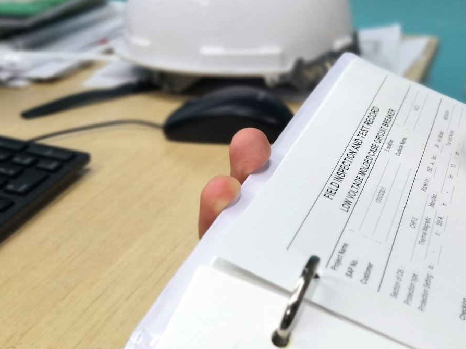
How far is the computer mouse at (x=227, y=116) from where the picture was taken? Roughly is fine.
Around 60 centimeters.

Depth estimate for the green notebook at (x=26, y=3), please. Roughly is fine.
Depth: 82 centimeters.

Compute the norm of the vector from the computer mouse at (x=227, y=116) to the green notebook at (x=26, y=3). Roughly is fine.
About 35 centimeters apart.

